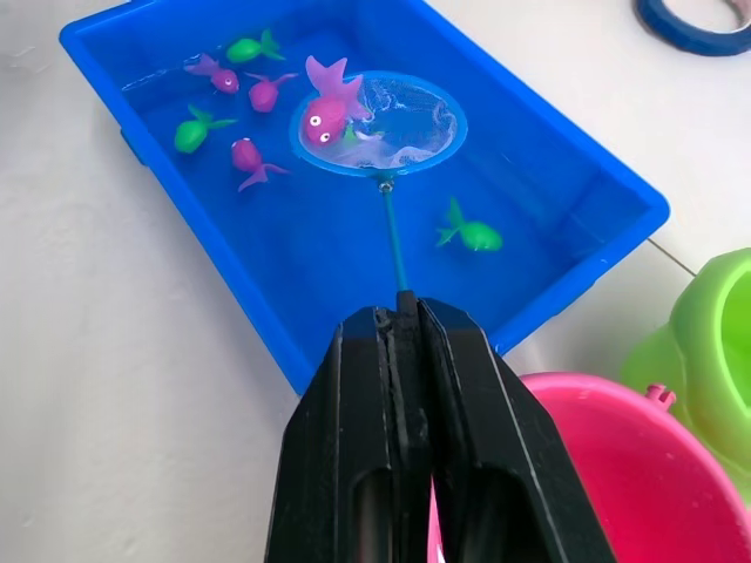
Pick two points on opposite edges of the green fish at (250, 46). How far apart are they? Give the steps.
Actual size: about 3.4 cm
Edge pixels: (229, 48), (277, 44)
Size in the image = sqrt((277 - 229)^2 + (48 - 44)^2) = 48 px
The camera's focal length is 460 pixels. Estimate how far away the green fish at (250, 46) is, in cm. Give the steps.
Depth = focal length * actual size / size in the image = 460 * 3.4 / 48 = 32.6 cm
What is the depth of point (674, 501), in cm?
17.3
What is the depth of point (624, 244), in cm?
21.0
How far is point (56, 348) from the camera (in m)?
0.267
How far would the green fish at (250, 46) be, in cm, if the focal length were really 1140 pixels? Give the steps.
Depth = focal length * actual size / size in the image = 1140 * 3.4 / 48 = 80.8 cm
